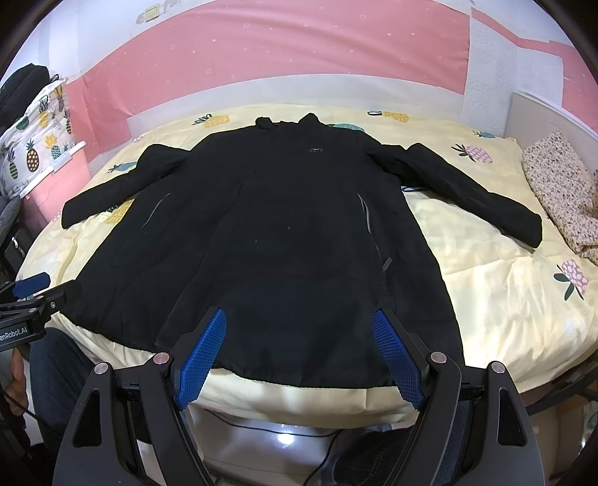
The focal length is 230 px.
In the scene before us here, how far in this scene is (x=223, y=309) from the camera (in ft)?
0.612

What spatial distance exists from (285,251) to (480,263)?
0.276m

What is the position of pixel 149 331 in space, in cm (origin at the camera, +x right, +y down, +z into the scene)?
(-14.5, 7.5, 18.5)

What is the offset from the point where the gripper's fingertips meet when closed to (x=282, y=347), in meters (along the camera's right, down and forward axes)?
(-0.013, 0.038, 0.047)

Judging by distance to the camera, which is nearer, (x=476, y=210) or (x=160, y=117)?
(x=476, y=210)

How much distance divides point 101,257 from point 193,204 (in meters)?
0.180

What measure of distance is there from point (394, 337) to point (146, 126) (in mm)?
1334

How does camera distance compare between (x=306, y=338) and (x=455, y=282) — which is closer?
(x=306, y=338)

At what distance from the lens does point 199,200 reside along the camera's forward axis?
13.62 inches

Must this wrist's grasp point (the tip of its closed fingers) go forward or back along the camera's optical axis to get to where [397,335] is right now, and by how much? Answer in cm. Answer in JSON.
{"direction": "back", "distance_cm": 4.3}

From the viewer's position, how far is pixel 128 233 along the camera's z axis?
30.5 cm

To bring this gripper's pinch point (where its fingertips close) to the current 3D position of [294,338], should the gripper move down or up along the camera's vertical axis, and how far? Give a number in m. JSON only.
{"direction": "down", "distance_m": 0.032}

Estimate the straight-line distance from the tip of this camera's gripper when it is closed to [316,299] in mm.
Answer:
71

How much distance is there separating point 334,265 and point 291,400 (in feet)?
0.452

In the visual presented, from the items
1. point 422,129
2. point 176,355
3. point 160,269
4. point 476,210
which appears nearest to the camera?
point 176,355

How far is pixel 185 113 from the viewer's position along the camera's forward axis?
846 millimetres

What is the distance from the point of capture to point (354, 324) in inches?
7.16

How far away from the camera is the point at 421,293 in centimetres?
21.1

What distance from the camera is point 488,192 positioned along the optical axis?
34.0cm

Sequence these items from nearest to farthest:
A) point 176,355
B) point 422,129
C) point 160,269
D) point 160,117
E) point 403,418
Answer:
point 176,355
point 403,418
point 160,269
point 422,129
point 160,117

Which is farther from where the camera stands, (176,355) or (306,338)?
(306,338)

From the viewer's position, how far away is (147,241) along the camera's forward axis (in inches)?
11.25

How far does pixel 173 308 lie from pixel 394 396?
0.719 feet

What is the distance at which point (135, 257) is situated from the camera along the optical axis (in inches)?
10.38

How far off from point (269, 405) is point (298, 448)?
49.2 centimetres

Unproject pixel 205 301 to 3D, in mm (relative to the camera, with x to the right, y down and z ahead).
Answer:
(-83, 43, 195)

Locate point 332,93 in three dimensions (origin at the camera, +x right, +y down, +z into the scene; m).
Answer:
(0.139, -0.648, 0.761)
